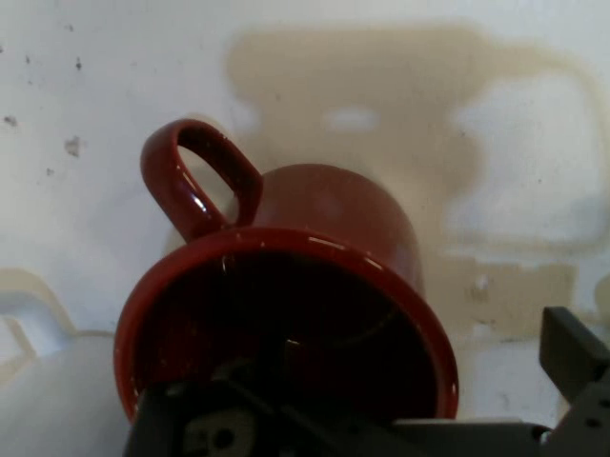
Input: Compute the depth of the spot at pixel [99, 46] in camera coordinates. I need it in m. Roughly is fine.
Output: roughly 0.22 meters
Input: what is distance between the spot at pixel [116, 106] and the spot at pixel [251, 139]
I need it in m. Roughly is fine.
Output: roughly 0.06 meters
Input: Estimate depth: the spot at pixel [467, 322]. I need it in m. Roughly is fine.
Output: roughly 0.25 meters
